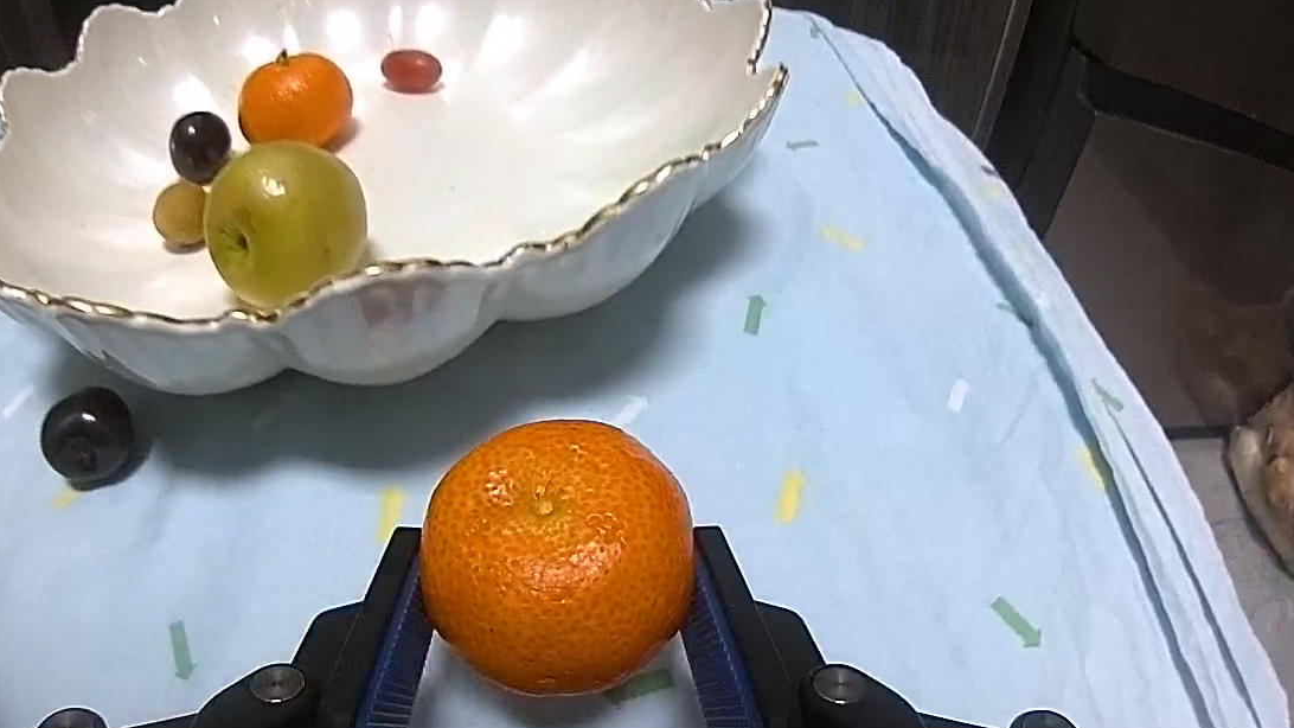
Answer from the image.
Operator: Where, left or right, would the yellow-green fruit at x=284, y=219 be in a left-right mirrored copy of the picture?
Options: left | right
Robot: right
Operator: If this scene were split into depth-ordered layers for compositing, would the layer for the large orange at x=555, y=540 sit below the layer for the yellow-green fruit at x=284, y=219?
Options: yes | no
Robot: no
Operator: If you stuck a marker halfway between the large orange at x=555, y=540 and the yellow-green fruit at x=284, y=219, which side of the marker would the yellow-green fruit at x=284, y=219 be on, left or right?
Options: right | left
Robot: left
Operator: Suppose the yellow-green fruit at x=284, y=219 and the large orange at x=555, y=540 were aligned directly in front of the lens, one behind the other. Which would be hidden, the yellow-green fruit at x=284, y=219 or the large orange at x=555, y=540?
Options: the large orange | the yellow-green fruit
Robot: the yellow-green fruit
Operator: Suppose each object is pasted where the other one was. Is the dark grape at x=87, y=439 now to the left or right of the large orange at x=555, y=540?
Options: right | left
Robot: right
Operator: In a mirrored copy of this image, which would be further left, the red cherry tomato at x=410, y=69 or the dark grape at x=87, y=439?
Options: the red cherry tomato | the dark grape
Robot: the red cherry tomato
